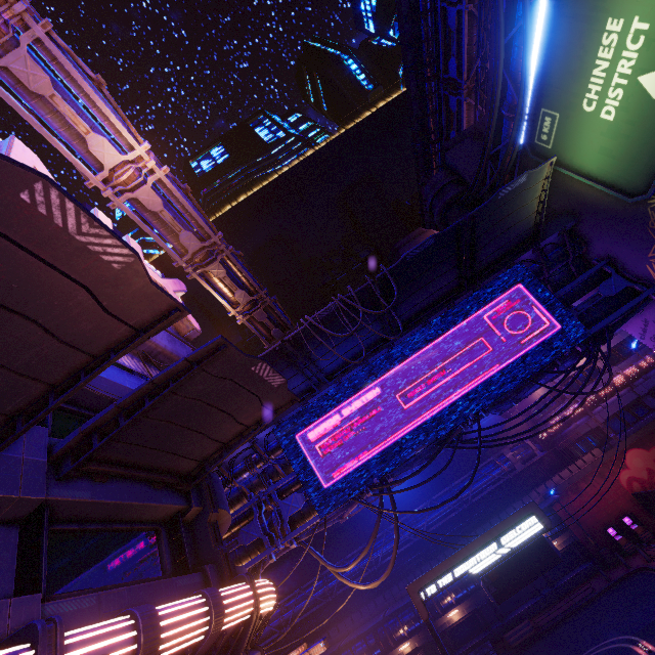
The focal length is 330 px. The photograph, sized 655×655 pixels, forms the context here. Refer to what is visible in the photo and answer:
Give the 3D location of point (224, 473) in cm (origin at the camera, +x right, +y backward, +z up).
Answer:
(-494, -1572, -700)

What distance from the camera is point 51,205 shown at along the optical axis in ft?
12.5

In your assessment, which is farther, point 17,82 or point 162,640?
point 17,82

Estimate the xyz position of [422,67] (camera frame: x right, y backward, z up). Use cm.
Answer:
(1097, -3794, 3017)

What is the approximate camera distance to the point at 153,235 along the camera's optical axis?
15.5 meters

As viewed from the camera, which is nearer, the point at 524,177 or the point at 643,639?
the point at 524,177

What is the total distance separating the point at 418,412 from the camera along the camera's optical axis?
1448cm

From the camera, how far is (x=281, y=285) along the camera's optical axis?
249 ft

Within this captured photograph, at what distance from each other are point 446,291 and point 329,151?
2827 inches

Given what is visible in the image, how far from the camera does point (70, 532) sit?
6.78 m

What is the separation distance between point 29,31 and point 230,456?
55.4 feet

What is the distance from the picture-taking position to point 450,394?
14453mm

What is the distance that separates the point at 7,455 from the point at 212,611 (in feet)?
16.1

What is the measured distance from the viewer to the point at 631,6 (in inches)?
370

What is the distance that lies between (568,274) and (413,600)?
638 inches

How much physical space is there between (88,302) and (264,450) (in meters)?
13.1

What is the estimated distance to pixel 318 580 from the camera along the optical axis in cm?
3216

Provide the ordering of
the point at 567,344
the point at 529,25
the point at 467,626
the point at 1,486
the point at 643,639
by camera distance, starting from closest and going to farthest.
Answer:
the point at 1,486 < the point at 529,25 < the point at 567,344 < the point at 643,639 < the point at 467,626

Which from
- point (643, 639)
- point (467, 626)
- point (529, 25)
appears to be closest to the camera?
point (529, 25)

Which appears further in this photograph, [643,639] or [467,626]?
[467,626]

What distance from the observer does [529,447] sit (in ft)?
106

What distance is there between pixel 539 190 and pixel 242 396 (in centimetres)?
1444

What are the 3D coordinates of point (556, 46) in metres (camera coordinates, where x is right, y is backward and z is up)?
(8.17, -11.70, 10.03)
